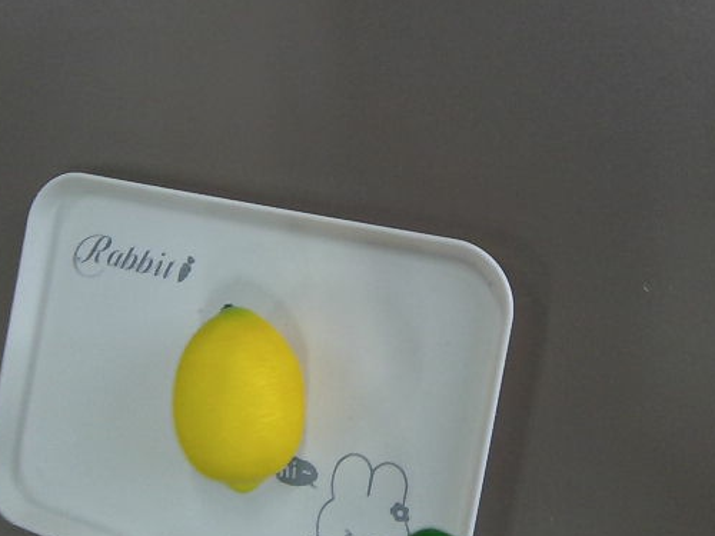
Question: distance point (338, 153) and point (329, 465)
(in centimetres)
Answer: Around 17.0 centimetres.

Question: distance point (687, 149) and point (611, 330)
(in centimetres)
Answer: Around 9.3 centimetres.

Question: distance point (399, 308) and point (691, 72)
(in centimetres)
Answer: Around 18.2 centimetres.

